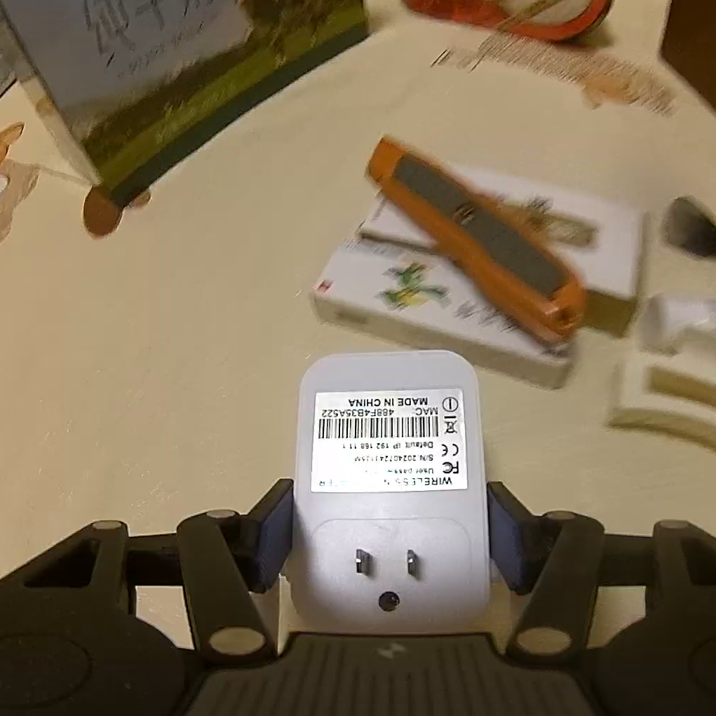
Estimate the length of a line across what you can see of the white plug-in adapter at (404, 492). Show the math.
Actual size ≈ 5.3 cm
Edges: (294, 492), (484, 492)
Size in the image = 484 - 294 = 190 px
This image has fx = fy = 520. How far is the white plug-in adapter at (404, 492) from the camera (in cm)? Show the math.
Distance from the camera = focal length · actual size / size in the image = 520 · 5.3 / 190 = 14.5 cm
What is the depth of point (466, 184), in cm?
24.1
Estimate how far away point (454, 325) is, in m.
0.24
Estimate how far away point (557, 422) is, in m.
0.24
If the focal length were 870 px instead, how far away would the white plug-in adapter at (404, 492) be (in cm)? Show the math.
Distance from the camera = focal length · actual size / size in the image = 870 · 5.3 / 190 = 24.3 cm
